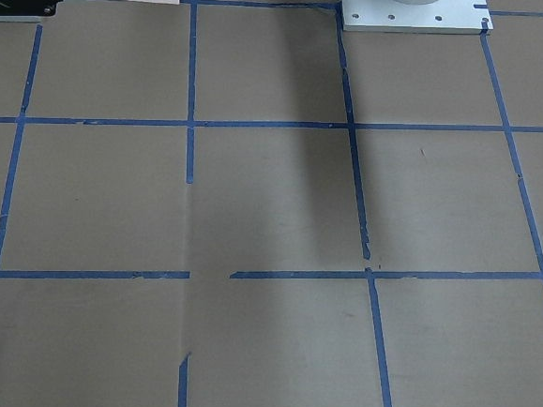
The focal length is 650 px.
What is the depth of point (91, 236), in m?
0.873
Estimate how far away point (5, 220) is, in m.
0.881
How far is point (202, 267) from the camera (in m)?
0.859
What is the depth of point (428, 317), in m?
0.839
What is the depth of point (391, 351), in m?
0.814
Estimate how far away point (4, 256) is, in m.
0.855
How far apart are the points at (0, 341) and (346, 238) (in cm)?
46.3
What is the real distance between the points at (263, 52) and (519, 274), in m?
0.499
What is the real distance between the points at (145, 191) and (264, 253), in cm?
18.7
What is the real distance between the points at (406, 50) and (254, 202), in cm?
37.7
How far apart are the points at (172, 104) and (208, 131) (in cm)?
7.8
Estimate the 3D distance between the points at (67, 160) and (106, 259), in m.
0.165
